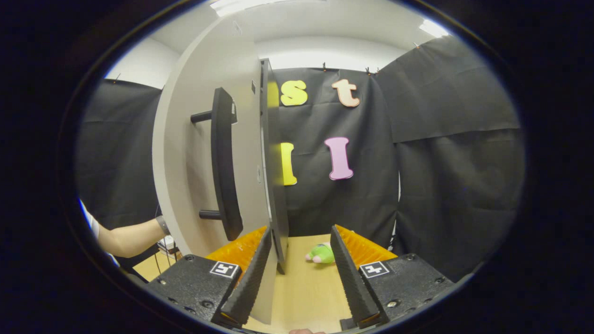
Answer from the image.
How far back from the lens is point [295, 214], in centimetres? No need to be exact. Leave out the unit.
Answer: 77
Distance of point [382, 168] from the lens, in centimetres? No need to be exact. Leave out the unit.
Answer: 79
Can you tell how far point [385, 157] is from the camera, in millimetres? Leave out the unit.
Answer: 793
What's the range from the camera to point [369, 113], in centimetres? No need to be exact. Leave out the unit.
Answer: 79
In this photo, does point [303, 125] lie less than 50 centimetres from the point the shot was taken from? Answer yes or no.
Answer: No.
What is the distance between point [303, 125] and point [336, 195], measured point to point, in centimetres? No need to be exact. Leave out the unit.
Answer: 45
